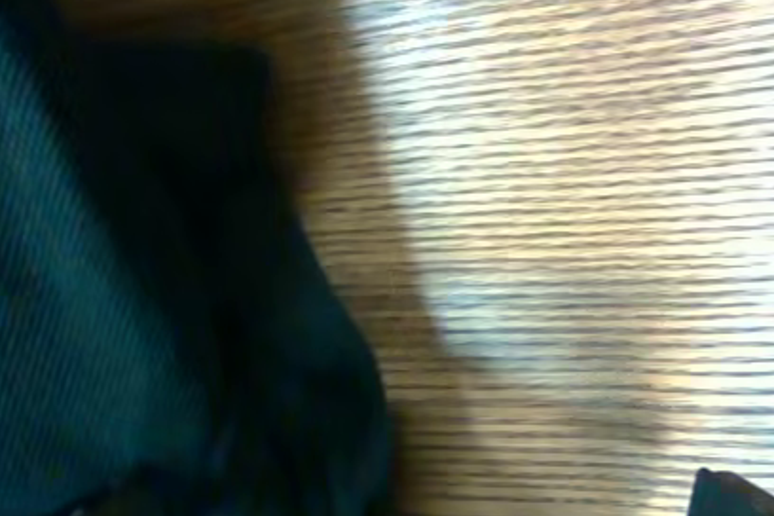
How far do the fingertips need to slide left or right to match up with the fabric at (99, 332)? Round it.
About 5cm to the left.
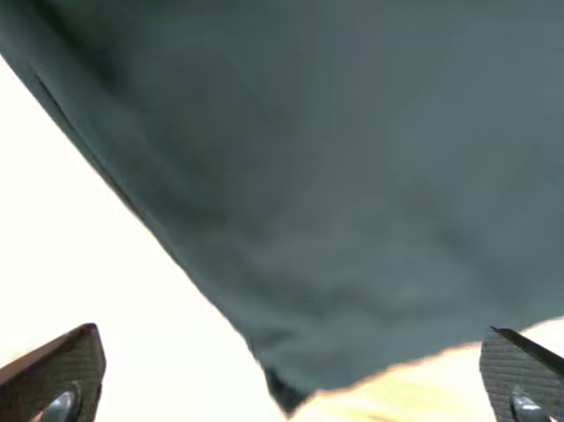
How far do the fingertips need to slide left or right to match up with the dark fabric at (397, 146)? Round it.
About 4cm to the right.
